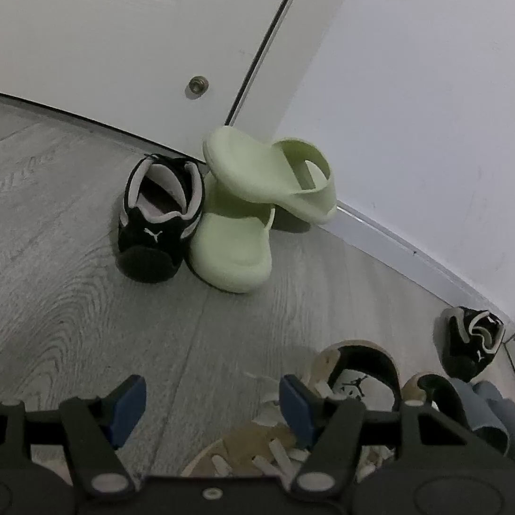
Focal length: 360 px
If the black sneaker located at (175,217) drifted to the right in the image, would it gain clearance from the pale green slide located at (259,172)? -> no
Suppose the frame gets spun around a half turn. Would the black sneaker located at (175,217) then be to the left or right of the pale green slide located at (259,172)? -> right
